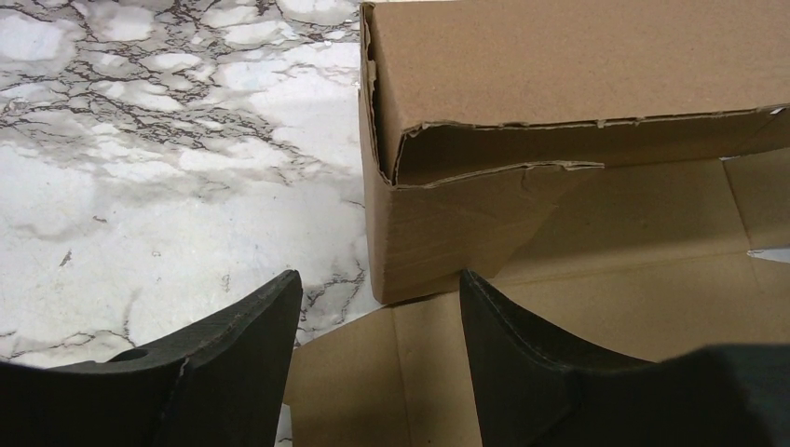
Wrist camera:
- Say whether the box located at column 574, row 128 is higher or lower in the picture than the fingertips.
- Higher
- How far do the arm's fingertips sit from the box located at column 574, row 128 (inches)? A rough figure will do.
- Approx. 4 inches
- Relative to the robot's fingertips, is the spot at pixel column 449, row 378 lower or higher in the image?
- Lower
